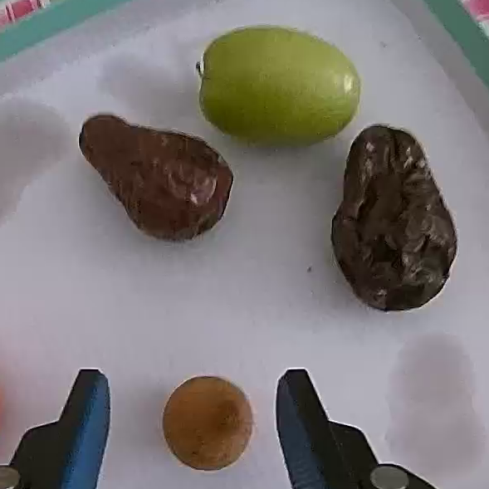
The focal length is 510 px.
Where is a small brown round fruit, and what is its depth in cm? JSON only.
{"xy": [208, 421], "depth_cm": 13.4}
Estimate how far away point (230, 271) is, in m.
0.164
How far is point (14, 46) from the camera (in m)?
0.178
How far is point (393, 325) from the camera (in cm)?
15.2
